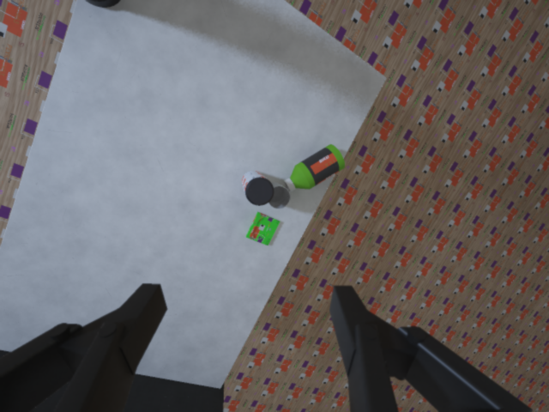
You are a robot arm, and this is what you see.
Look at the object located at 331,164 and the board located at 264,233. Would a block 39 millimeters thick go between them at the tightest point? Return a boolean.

True

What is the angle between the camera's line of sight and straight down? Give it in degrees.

18 degrees

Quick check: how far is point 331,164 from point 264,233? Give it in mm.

233 millimeters

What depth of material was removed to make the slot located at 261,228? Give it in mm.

4 millimeters

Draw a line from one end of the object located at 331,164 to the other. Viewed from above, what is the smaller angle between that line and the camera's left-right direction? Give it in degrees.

30 degrees

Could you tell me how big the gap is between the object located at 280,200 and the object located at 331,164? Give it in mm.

6 millimeters

